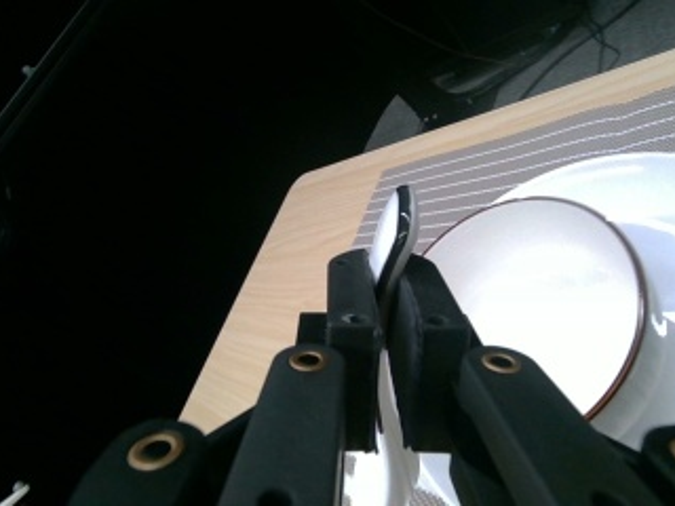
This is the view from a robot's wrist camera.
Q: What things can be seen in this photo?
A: A black gripper holding a thin white and dark object, a white bowl with a brown rim, a larger white dish, a striped grey mat, a wooden table and some dark cables are in view.
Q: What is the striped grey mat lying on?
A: The striped grey mat is lying on a light wooden table.
Q: Relative to the camera, is the spot at pixel (294, 296) farther off than the point located at (401, 224)? Yes or no?
A: yes
Q: Tell which is farther away: the spot at pixel (661, 310) or the spot at pixel (439, 338).
A: the spot at pixel (661, 310)
Q: Seen from the camera, which is farther off, the spot at pixel (450, 429) or the spot at pixel (74, 39)?
A: the spot at pixel (74, 39)
Q: How distant is the spot at pixel (439, 338) from the point located at (401, 224)?
A: about 2.8 centimetres
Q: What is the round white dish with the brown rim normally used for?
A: It is normally used for holding or serving food.
